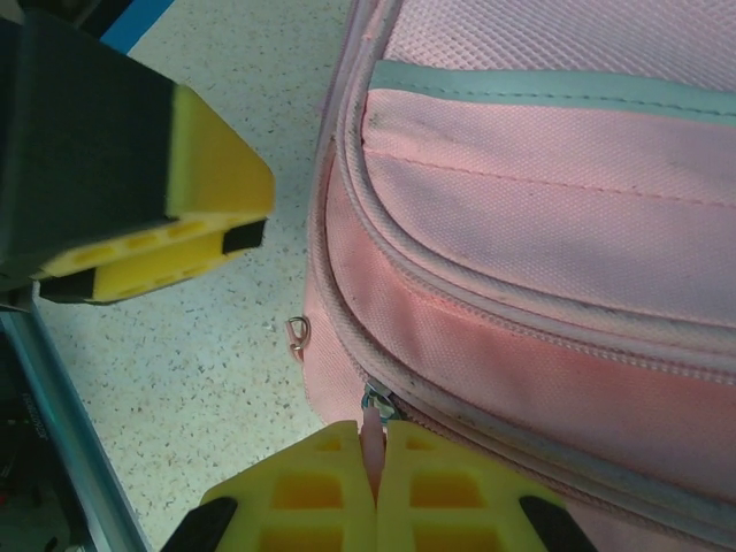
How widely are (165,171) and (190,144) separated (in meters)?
0.010

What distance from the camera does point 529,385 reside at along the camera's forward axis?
0.114 metres

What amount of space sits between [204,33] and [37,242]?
1.235 ft

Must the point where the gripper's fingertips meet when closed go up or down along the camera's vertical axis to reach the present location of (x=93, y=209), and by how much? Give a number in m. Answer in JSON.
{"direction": "up", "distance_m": 0.050}

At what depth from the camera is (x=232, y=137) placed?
0.408 feet

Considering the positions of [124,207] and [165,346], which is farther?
[165,346]

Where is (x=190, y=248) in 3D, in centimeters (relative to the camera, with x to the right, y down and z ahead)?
(-6.5, -1.2, 16.4)

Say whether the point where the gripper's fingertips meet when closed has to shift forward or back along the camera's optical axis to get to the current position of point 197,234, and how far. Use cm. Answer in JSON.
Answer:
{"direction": "forward", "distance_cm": 3.6}

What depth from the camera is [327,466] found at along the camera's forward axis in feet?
0.237

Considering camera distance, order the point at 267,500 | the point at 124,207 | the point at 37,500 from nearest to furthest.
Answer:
1. the point at 267,500
2. the point at 124,207
3. the point at 37,500

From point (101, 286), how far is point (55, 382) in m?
0.237

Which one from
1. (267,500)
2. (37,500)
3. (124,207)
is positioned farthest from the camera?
(37,500)

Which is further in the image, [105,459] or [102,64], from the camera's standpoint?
[105,459]

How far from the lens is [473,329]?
0.388ft

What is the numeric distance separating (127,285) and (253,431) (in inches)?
5.41

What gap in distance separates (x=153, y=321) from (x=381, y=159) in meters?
0.261

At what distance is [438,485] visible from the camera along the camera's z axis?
71mm

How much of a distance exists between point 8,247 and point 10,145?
0.074ft

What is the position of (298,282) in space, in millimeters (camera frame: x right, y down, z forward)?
(-45, 1, 282)

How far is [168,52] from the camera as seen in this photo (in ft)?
1.337

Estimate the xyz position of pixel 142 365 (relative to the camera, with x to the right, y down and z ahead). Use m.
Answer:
(-0.156, 0.058, 0.307)

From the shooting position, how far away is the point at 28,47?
99mm

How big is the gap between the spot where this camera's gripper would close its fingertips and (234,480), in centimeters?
3.4

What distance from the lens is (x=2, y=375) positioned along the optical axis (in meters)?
0.333

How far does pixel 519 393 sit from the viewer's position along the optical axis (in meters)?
0.115

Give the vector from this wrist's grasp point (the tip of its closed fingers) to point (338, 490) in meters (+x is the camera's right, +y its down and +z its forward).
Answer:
(-0.006, -0.002, -0.024)

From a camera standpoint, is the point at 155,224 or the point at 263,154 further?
the point at 263,154
